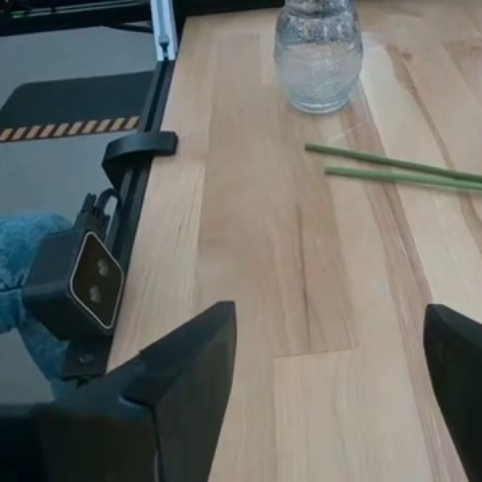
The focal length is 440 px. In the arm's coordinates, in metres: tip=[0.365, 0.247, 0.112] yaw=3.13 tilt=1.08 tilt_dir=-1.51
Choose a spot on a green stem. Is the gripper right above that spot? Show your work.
Green stem: at (339, 172)
Spot straight below the gripper: (353, 454)
Error right in the image ≈ 0.008 m (measured parallel to the ground, though from here the point appears left of the landing spot)
Error up in the image ≈ 0.196 m
Image right, in the arm's axes = (cos(yaw), sin(yaw)) = (cos(3.13), sin(3.13)) = (-1.000, 0.012)
Image up, in the arm's axes = (-sin(yaw), cos(yaw)) = (-0.012, -1.000)
Move = error right × image right + error up × image up = 0.008 × (-1.000, 0.012) + 0.196 × (-0.012, -1.000) = (-0.010, -0.196) m
Target = tip + move = (0.365, 0.247) + (-0.010, -0.196) = (0.355, 0.051) m
Length of the move = √((-0.010)² + (-0.196)²) = 0.196 m
Lined up (within 0.02 m)? 0.196 ≥ 0.02, so no
